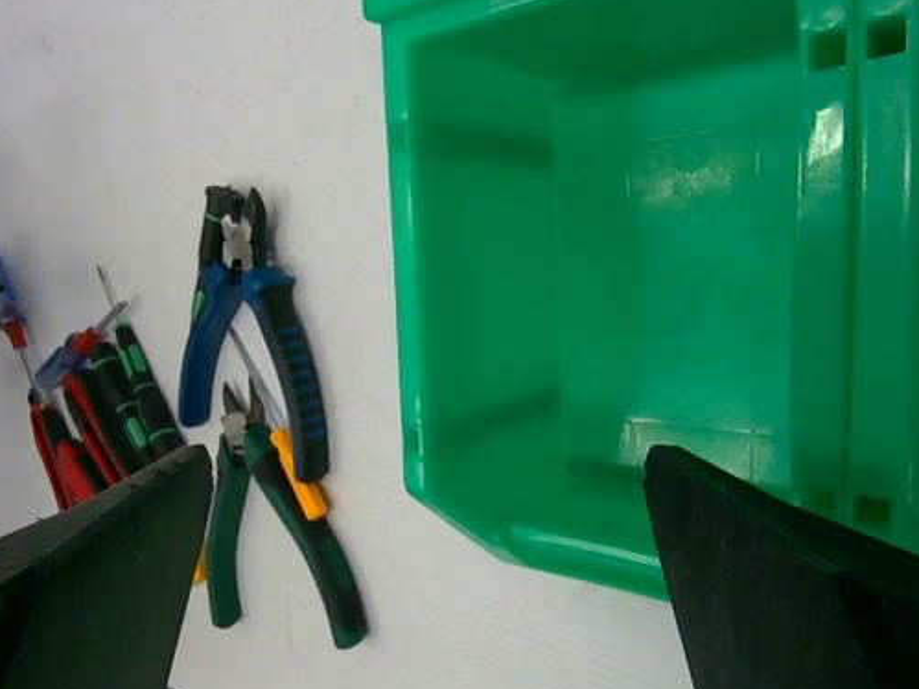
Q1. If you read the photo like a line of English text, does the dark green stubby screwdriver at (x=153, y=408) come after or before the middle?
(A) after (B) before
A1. B

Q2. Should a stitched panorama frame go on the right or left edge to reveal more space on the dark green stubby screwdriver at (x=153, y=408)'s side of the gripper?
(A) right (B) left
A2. B

